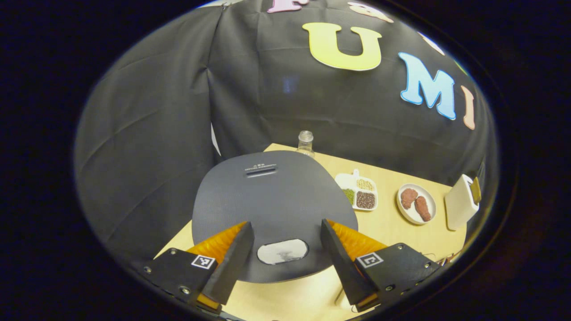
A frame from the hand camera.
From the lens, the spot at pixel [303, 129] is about 0.662 metres away.
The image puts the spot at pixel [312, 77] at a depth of 0.492 metres.
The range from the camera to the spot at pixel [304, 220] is 0.174 metres.
